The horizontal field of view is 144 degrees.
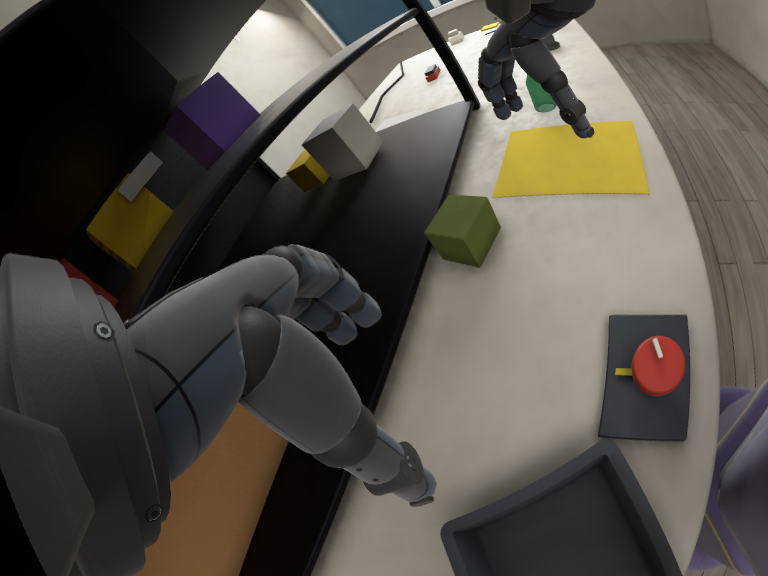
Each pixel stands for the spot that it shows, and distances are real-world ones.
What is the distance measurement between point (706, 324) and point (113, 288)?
61.14 inches

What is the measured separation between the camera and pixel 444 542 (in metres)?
0.232

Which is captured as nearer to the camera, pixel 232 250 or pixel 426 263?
pixel 426 263

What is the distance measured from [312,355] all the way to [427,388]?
37.5 cm

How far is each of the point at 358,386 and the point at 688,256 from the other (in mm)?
522

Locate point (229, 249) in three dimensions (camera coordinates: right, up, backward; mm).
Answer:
(-695, 173, -1251)

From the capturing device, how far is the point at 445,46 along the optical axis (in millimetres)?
631

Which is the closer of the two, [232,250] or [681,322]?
[681,322]

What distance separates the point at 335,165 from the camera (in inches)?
33.23

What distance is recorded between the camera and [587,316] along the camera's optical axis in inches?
13.17

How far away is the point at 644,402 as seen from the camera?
230 millimetres

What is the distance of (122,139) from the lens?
61.5 centimetres

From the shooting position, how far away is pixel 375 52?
2943 millimetres

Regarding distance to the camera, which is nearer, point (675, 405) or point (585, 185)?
point (675, 405)

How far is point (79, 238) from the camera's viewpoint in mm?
726

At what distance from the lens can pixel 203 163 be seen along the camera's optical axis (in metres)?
0.766

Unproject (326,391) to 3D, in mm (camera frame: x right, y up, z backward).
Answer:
(-14, -26, -73)

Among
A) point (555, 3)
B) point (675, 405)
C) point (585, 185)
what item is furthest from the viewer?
point (585, 185)

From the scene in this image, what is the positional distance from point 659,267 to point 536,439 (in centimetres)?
28.2

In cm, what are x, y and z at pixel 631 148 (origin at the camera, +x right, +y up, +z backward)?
(46.7, 26.3, -40.2)

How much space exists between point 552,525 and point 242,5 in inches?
47.01

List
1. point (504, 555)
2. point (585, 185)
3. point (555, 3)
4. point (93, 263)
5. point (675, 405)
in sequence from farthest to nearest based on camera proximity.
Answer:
point (93, 263) > point (585, 185) > point (504, 555) > point (675, 405) > point (555, 3)

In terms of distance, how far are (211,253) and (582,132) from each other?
1.349m
